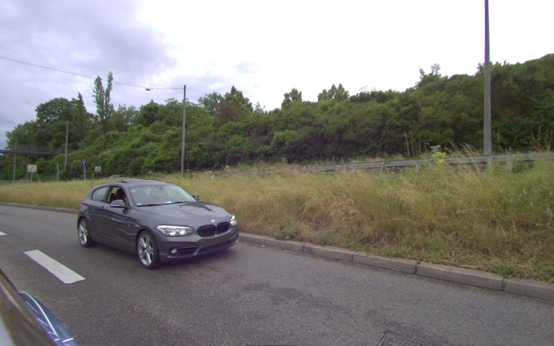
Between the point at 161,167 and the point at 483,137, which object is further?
the point at 161,167

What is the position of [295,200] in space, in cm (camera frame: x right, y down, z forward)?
(57, 68, 717)

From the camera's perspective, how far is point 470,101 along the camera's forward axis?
65.6ft

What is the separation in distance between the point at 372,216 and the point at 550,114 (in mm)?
18043

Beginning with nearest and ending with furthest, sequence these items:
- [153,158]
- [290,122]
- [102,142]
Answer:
[290,122]
[153,158]
[102,142]

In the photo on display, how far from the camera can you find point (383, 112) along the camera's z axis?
23.3 m

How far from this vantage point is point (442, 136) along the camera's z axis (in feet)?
64.7

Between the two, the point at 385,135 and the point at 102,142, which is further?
the point at 102,142

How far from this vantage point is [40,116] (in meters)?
80.0

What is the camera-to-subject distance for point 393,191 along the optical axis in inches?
244

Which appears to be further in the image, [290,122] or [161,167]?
[161,167]

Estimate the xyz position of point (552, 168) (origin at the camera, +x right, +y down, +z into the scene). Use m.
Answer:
(5.22, -0.06, 5.38)

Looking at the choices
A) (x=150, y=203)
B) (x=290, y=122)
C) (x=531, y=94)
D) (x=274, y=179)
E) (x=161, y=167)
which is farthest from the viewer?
(x=161, y=167)

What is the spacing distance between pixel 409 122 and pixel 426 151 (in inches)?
97.5

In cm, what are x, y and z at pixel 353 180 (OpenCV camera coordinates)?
(193, 21, 695)

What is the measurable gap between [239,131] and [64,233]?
28262 mm

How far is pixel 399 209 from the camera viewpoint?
5.53m

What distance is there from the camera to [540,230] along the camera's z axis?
4.29 metres

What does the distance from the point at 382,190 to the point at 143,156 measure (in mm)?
42786

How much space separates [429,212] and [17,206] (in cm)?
2172

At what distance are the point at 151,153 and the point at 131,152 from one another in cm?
405

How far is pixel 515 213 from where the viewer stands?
15.7ft

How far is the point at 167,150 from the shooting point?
132 ft
